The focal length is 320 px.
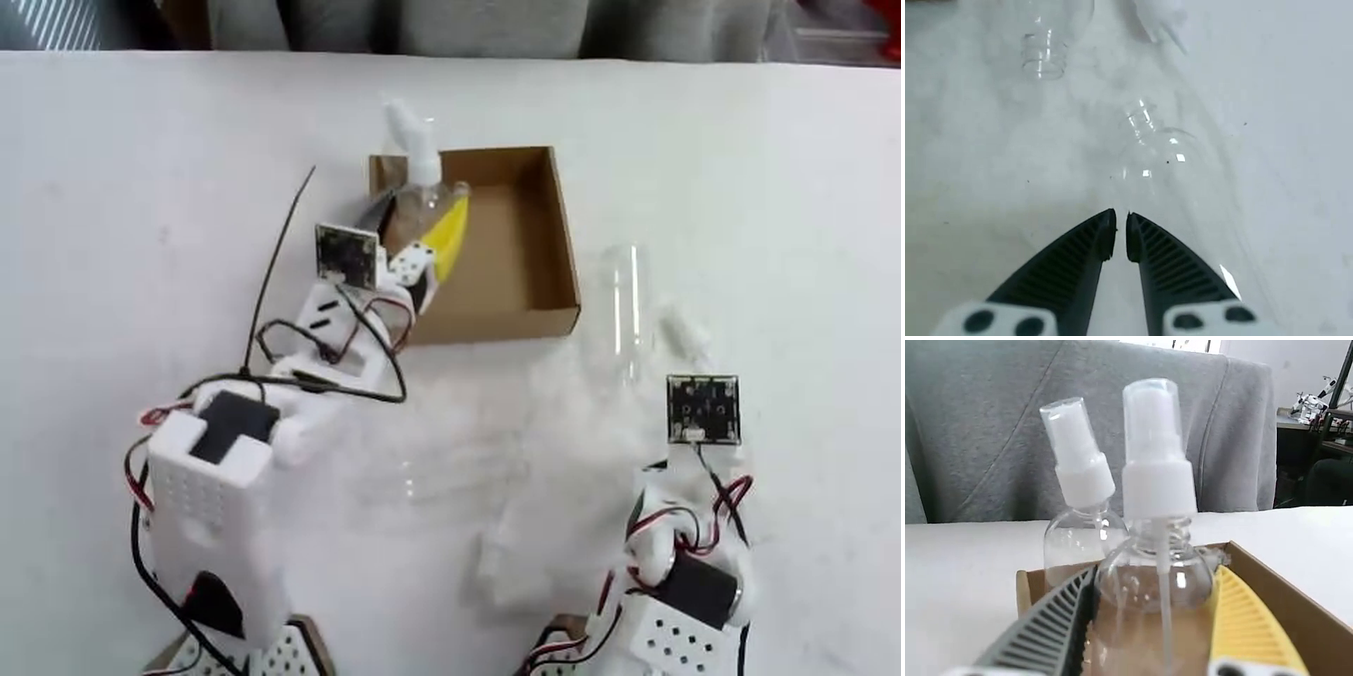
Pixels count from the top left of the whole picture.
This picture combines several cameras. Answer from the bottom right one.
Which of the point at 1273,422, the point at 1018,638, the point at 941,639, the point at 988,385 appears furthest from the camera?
the point at 1273,422

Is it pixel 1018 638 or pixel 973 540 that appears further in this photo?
pixel 973 540

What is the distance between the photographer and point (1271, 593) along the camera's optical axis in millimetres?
238

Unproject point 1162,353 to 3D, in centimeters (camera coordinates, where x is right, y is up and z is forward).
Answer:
(3.7, 18.1, 37.2)

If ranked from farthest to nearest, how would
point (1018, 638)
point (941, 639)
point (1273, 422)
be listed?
point (1273, 422) → point (941, 639) → point (1018, 638)

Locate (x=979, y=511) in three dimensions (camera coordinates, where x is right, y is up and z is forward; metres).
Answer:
(-0.196, -0.003, 0.410)

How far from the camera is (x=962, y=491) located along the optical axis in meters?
0.395

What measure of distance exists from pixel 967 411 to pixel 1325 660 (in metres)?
0.395

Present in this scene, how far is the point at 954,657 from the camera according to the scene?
218 millimetres

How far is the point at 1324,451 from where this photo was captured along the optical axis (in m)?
1.835

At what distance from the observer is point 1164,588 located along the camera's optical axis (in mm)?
104

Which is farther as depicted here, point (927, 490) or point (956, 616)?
point (927, 490)

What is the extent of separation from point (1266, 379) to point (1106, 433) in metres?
0.238

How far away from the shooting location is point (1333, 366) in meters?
2.715

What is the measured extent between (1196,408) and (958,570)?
1.105 ft

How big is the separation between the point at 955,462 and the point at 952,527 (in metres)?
0.077

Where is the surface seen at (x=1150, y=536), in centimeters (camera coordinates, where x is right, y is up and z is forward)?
(0.7, -0.9, 10.8)

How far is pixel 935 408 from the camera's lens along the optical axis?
0.346 meters

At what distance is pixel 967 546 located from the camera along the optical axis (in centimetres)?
34.6

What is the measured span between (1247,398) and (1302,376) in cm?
289.5

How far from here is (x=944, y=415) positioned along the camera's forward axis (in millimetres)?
350

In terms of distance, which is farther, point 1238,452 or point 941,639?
point 1238,452

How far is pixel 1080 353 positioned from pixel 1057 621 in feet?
1.064
